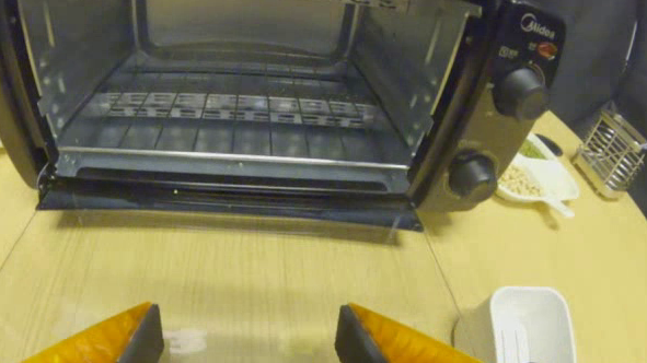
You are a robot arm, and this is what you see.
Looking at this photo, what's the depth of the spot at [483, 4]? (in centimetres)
14.8 centimetres
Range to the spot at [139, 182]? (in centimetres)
20.1 centimetres
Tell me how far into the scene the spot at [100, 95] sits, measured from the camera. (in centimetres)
23.9 centimetres
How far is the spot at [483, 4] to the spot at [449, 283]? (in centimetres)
20.1 centimetres
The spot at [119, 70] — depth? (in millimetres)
275 millimetres
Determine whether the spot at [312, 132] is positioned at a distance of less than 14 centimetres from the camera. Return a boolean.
false
